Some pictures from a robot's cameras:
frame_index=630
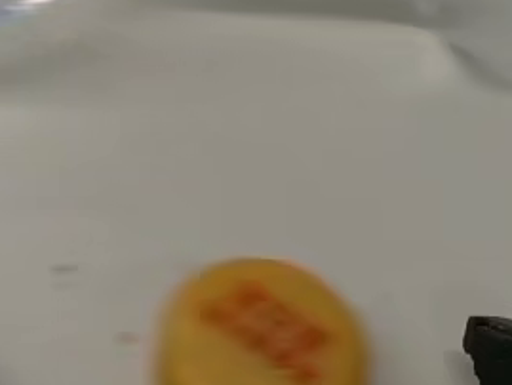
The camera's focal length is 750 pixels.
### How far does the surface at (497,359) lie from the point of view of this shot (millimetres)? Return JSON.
{"value_mm": 94}

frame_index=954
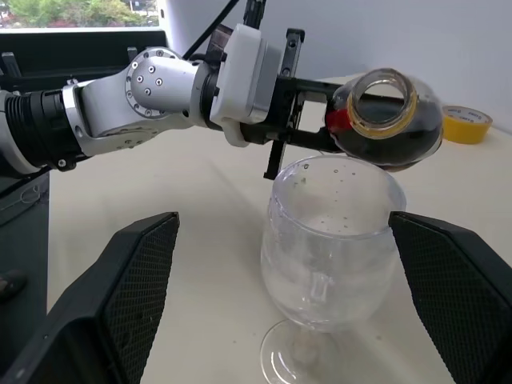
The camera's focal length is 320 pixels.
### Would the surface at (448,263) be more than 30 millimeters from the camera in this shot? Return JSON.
{"value": true}

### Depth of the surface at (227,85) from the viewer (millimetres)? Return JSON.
{"value_mm": 181}

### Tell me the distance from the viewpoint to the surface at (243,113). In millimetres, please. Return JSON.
{"value_mm": 192}

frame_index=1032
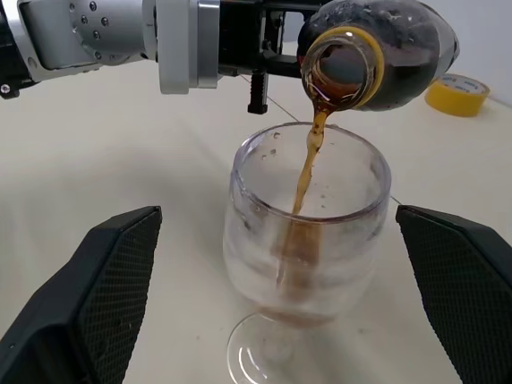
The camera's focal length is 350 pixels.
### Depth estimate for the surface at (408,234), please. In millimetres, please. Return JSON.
{"value_mm": 101}

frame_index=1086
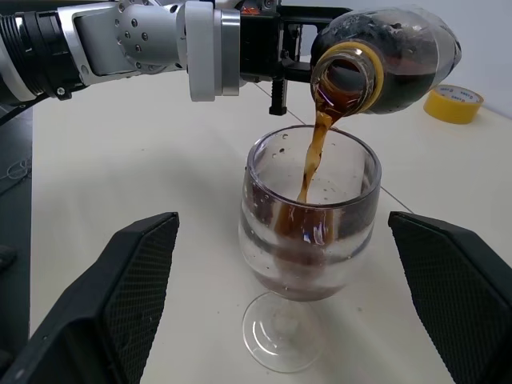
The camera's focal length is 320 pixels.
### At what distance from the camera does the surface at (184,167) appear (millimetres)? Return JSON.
{"value_mm": 403}

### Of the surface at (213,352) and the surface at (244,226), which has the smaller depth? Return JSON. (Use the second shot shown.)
{"value": "surface at (213,352)"}

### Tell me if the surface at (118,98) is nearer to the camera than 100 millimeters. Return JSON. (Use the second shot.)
{"value": false}

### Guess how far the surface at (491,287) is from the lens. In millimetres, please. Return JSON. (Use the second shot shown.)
{"value_mm": 61}

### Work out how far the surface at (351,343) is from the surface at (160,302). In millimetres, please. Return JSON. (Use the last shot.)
{"value_mm": 209}

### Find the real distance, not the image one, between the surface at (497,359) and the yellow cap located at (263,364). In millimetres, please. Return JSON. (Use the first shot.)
{"value_mm": 28}

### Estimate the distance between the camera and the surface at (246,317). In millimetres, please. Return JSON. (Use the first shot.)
{"value_mm": 95}

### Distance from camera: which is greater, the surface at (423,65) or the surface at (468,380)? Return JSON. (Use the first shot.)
{"value": "surface at (423,65)"}

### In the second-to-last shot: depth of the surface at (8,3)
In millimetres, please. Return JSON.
{"value_mm": 196}

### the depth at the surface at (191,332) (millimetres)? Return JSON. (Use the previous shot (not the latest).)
{"value_mm": 252}

